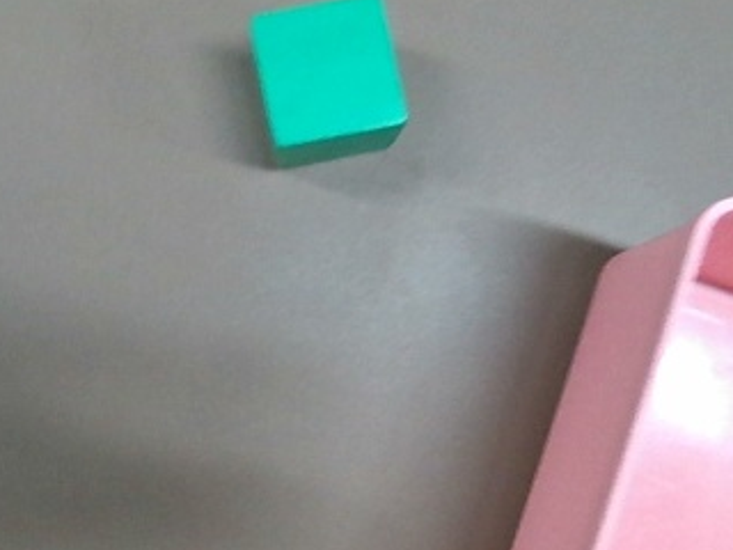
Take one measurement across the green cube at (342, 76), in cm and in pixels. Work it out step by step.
Actual size ≈ 5.1 cm
Endpoints: (259, 92), (399, 66)
Size in pixels = sqrt((399 - 259)^2 + (92 - 66)^2) = 142 px
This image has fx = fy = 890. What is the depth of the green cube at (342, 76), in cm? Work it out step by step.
Depth = focal length * actual size / size in pixels = 890 * 5.1 / 142 = 32.0 cm
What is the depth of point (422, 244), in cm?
36.7
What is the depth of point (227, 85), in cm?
36.4
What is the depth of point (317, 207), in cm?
36.6
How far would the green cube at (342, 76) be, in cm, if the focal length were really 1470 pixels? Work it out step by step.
Depth = focal length * actual size / size in pixels = 1470 * 5.1 / 142 = 52.8 cm
